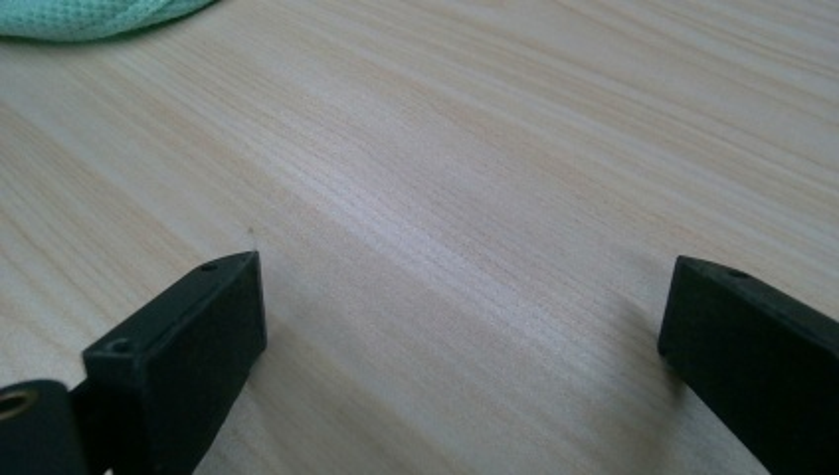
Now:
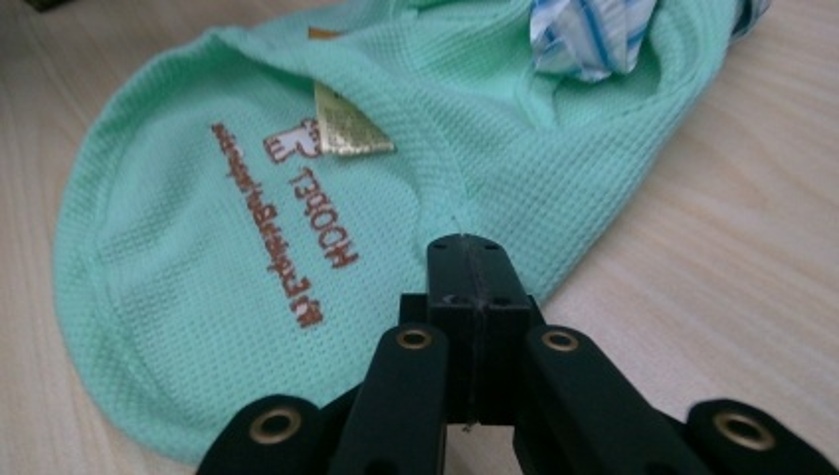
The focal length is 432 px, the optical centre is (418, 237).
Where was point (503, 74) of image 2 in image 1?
out of view
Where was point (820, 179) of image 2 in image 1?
out of view
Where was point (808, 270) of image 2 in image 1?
[527, 43]
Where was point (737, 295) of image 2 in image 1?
[475, 67]
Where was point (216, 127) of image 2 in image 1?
out of view
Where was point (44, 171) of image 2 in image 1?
out of view
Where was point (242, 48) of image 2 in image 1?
out of view
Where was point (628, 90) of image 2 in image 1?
out of view
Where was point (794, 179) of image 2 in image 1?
out of view
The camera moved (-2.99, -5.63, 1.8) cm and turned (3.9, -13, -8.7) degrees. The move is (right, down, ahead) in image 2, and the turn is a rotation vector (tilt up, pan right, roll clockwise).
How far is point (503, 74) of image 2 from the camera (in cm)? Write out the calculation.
Match in image 1: out of view, so can't triangulate
Depth ≈ 16.5 cm
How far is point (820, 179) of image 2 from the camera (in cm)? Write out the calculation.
Match in image 1: out of view, so can't triangulate
Depth ≈ 13.3 cm
